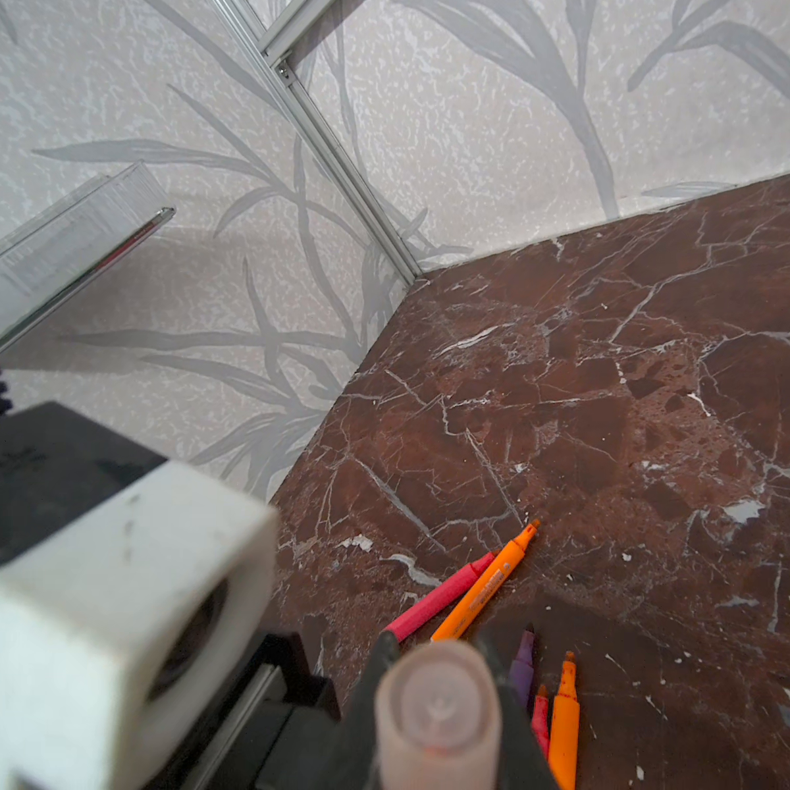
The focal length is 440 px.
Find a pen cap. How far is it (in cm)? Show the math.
Position in the image: (438, 714)
Opposite edges: (375, 714), (500, 714)
Span in pixels = 500 - 375 = 125 px
True span ~ 1.9 cm
Depth = focal length * true span / span in pixels = 440 * 1.9 / 125 = 6.7 cm
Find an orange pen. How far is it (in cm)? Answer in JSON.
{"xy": [495, 574], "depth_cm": 34.5}
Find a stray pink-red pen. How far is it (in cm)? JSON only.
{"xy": [447, 594], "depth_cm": 36.0}
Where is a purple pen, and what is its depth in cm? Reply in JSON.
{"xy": [521, 667], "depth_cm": 29.2}
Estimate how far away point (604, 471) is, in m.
0.362
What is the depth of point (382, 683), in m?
0.076
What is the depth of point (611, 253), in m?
0.539
